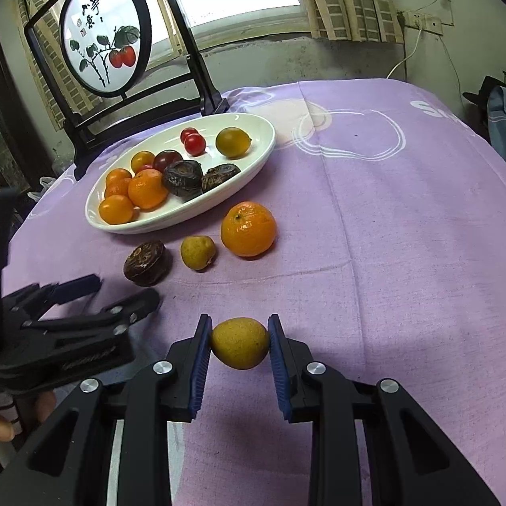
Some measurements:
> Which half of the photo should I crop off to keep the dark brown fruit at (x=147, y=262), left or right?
right
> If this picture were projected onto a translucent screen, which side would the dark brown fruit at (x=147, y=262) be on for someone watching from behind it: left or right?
right
